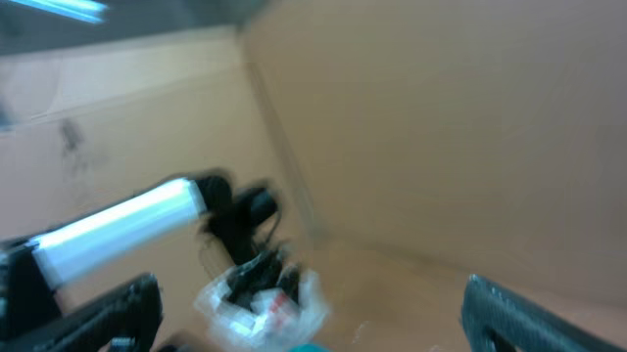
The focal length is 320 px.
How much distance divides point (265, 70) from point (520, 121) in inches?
26.59

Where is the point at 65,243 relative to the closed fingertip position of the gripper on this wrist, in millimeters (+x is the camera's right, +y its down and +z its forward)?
(-268, 41, 248)

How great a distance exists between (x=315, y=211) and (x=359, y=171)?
0.294 m

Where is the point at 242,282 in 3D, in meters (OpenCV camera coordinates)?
(-0.107, 0.169, 0.499)

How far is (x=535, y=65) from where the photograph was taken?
460 millimetres

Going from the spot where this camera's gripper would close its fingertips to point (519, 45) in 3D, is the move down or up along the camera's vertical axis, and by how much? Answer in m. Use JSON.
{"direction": "up", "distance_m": 0.226}

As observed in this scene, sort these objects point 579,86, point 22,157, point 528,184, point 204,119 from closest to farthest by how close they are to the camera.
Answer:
point 579,86 < point 528,184 < point 22,157 < point 204,119

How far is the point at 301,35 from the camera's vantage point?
0.768m

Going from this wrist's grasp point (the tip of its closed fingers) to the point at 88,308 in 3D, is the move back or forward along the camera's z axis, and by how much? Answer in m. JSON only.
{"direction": "back", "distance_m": 0.026}

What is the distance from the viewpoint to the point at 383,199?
2.660 feet

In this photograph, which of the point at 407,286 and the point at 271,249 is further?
the point at 407,286

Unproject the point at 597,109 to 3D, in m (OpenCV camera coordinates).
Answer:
(0.393, -0.090, 0.432)

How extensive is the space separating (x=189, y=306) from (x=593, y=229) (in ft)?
3.120

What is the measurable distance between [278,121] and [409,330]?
2.191 feet

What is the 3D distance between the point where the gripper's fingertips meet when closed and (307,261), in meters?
1.013

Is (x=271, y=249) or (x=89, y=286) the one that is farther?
(x=89, y=286)

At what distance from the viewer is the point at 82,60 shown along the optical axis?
2.449ft

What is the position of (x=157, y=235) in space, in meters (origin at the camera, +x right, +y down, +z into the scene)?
(-0.200, 0.079, 0.414)

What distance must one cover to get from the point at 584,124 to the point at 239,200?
1.699ft

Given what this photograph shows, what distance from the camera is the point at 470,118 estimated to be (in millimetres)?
562

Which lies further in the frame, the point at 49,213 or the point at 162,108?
the point at 162,108

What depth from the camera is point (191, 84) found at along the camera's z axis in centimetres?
89.1

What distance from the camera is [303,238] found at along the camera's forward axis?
1.172 metres

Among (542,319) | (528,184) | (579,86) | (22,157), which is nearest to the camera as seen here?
(542,319)

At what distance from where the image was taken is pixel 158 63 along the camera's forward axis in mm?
842

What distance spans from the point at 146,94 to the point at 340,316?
2.441 feet

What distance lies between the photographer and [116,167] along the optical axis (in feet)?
2.554
